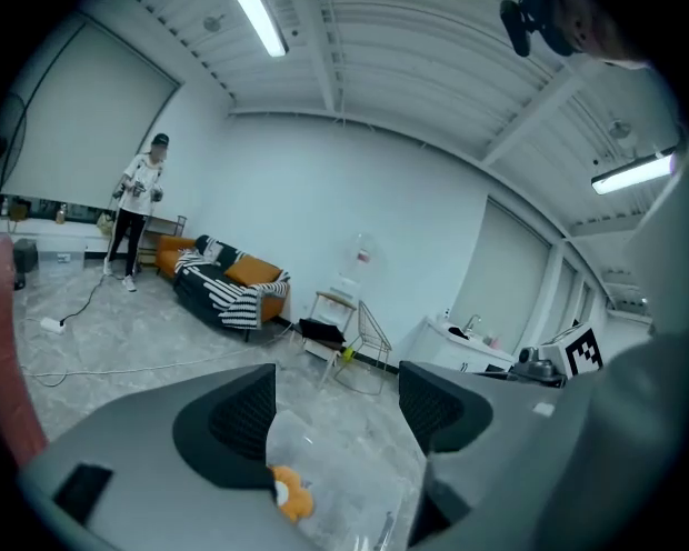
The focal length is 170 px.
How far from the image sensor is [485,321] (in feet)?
5.692

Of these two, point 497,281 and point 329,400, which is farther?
point 497,281

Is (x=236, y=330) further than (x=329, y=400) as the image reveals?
Yes

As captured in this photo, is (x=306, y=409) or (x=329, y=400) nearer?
(x=306, y=409)

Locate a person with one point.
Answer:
(136, 210)

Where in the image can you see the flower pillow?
(289, 493)

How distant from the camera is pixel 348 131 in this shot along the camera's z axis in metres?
1.768

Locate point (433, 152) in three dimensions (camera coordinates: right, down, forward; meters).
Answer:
(1.094, -1.510, 1.659)

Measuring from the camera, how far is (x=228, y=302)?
1.275m

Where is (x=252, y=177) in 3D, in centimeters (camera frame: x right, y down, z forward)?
(-123.2, -133.3, 192.4)

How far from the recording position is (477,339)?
63.65 inches

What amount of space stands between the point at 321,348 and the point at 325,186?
1.806 meters

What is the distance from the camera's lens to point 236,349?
121.9 cm

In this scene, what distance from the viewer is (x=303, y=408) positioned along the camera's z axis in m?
0.959

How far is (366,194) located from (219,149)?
250.2 cm

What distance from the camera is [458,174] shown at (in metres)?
1.641

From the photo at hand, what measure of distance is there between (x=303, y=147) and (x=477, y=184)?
7.322ft

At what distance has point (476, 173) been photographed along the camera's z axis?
5.281 ft

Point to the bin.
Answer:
[349,483]

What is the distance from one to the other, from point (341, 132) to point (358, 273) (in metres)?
1.821
